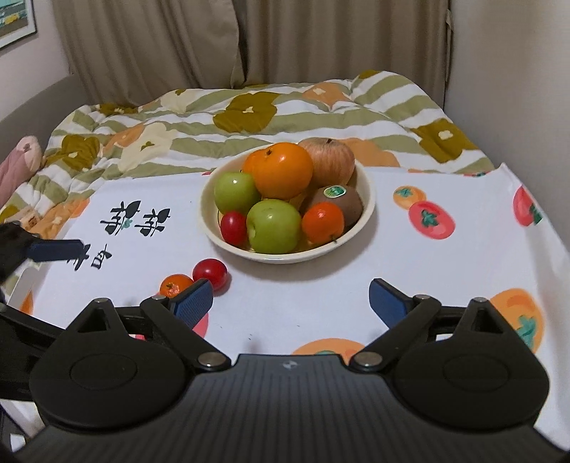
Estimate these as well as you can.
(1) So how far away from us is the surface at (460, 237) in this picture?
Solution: 26.0 centimetres
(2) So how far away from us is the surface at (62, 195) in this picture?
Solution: 72.7 centimetres
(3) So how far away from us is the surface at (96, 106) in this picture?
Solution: 110.4 centimetres
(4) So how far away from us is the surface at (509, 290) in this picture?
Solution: 20.1 centimetres
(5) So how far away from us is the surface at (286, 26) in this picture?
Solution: 101.7 centimetres
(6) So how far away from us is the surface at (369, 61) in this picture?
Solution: 112.5 centimetres
